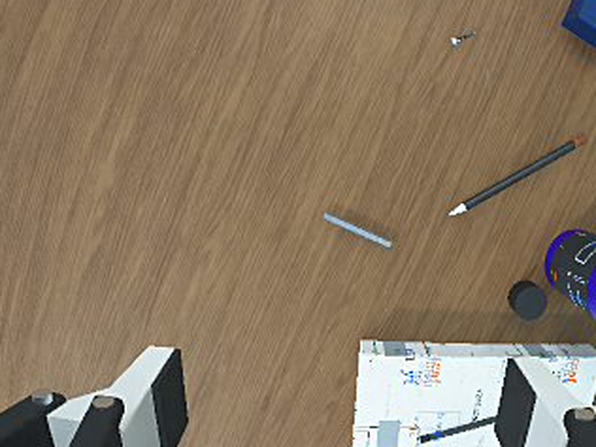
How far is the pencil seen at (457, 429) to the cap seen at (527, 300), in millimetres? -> 126 mm
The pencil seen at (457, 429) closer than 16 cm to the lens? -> no
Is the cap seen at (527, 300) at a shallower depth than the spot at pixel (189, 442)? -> yes
